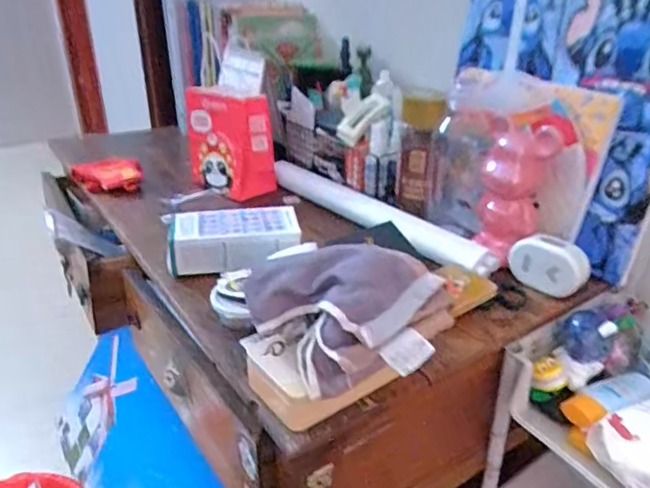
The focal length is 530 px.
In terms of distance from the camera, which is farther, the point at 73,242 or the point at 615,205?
the point at 73,242

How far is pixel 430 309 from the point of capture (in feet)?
1.349

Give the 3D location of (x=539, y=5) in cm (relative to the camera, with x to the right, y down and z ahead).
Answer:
(24.5, -27.2, 60.4)

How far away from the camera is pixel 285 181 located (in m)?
0.881

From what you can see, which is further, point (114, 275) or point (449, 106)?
point (114, 275)

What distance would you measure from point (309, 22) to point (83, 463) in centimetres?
97.7

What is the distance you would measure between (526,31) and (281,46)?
0.457 meters

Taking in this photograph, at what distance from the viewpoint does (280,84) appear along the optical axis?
3.331 feet

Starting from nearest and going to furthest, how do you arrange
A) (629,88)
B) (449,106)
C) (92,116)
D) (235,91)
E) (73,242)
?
(629,88) → (449,106) → (73,242) → (235,91) → (92,116)

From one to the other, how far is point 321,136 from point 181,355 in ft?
1.306

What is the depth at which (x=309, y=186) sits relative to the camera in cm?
83.6

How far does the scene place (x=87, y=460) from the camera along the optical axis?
1.091 meters

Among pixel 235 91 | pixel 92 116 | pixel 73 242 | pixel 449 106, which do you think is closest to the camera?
pixel 449 106

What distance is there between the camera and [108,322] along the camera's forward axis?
0.806 meters

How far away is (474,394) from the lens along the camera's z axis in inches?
21.76

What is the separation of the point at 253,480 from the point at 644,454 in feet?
1.130

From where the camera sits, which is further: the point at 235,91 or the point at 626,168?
the point at 235,91

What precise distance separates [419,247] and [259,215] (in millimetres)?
195

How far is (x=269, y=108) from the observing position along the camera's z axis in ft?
2.536

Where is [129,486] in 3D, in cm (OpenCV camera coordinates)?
(-36.9, 45.6, 99.5)

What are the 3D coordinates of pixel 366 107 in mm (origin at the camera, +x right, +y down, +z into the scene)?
(61, -201, 777)

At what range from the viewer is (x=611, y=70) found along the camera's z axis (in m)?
0.561

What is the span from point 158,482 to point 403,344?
74.9 centimetres
